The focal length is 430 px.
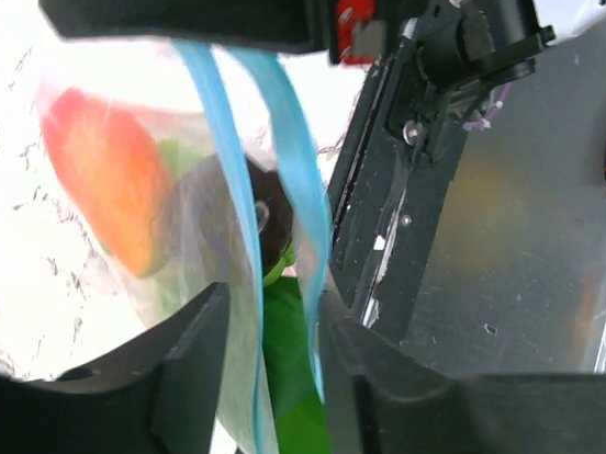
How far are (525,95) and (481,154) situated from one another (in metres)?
0.118

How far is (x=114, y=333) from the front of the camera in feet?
1.127

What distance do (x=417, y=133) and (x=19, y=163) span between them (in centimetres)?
38.7

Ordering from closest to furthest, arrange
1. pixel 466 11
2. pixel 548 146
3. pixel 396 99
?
1. pixel 466 11
2. pixel 396 99
3. pixel 548 146

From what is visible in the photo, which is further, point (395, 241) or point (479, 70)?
point (395, 241)

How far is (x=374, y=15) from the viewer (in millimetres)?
96

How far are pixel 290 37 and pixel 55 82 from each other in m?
0.292

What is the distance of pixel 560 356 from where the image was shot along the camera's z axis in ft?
2.034

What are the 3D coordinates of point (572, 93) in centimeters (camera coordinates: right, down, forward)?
(38.6, -19.1, 63.2)

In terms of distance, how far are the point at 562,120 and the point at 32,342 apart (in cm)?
69.3

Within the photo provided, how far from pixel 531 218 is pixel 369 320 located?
11.56 inches

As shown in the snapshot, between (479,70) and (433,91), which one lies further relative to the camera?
(433,91)

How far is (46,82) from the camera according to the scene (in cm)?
32.5

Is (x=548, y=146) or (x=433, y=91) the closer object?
(x=433, y=91)

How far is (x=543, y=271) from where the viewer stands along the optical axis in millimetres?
602

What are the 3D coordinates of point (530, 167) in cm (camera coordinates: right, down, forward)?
(30.7, -8.0, 59.0)

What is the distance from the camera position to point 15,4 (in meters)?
0.317

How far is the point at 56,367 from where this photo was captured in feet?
1.061

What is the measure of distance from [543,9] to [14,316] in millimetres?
482

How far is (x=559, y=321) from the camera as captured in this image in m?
0.619

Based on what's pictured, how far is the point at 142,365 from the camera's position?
78 millimetres

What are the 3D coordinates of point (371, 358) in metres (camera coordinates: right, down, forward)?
(0.014, 0.026, 0.085)

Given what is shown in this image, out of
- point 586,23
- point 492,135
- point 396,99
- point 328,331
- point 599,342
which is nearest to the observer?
point 328,331
